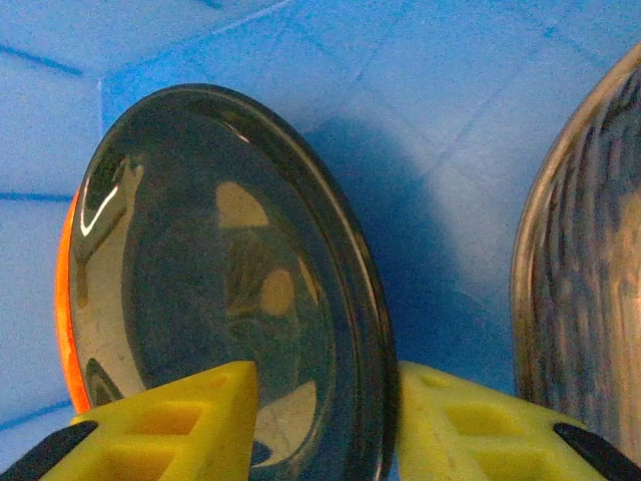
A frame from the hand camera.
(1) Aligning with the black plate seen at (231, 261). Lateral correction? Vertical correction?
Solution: 2.8 cm left; 1.3 cm up
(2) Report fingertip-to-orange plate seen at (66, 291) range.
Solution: approximately 12.1 cm
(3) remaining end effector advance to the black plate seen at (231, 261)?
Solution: approximately 3.5 cm
